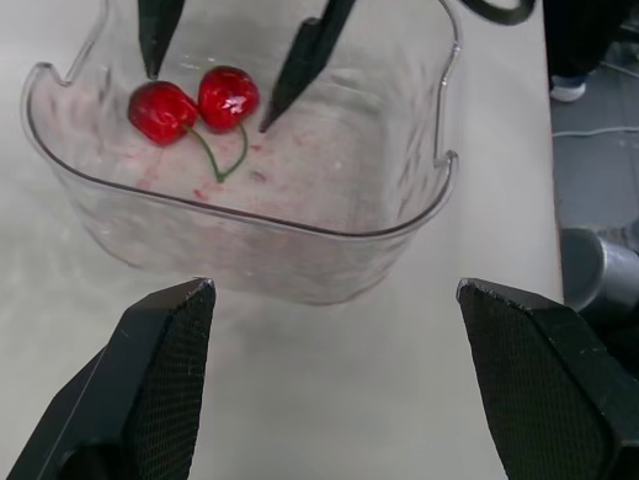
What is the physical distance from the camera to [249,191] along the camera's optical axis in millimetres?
240

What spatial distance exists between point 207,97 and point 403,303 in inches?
5.65

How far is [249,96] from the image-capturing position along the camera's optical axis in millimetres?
258

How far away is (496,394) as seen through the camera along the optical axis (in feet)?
0.284

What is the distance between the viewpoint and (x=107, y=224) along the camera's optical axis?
21.2cm

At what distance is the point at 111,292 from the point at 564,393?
0.596 ft

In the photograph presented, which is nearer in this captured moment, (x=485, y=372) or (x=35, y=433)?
(x=35, y=433)

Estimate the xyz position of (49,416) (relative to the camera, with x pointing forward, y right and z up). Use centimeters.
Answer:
(6.0, -3.5, -2.3)

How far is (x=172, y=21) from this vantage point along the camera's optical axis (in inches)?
7.68

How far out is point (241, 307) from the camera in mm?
207

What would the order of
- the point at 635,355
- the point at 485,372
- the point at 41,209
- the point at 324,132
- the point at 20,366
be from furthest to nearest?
the point at 635,355, the point at 324,132, the point at 41,209, the point at 20,366, the point at 485,372

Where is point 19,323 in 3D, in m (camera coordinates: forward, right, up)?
(0.187, -0.121, -0.034)

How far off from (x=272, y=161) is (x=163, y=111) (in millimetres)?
61

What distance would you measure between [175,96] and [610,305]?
1.158 ft

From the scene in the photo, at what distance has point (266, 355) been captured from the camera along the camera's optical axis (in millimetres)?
198

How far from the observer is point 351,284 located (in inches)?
8.75

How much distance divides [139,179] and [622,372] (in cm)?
21.5

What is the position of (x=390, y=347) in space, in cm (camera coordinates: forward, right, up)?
(21.0, 3.1, -4.7)

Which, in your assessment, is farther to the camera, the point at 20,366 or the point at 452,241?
the point at 452,241

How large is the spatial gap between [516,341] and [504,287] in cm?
1.8

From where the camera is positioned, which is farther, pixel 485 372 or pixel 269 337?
pixel 269 337

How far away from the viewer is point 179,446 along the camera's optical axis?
0.072 meters

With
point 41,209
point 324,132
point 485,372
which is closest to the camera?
point 485,372
